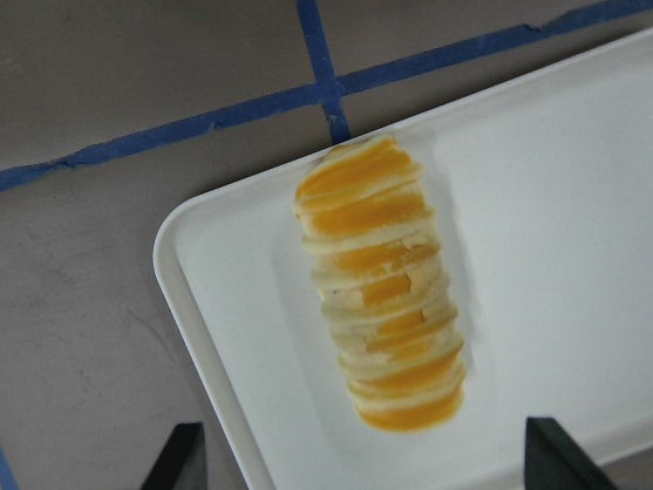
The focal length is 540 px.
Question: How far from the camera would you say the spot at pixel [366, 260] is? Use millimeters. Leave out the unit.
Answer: 253

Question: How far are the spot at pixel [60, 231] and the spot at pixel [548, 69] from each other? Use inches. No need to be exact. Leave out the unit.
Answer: 10

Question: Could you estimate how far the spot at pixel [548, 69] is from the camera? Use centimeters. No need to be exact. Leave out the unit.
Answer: 27

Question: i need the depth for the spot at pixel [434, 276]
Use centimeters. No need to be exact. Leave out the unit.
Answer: 26

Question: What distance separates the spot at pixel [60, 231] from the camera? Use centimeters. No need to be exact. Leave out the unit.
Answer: 29

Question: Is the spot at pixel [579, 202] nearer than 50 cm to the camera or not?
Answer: Yes

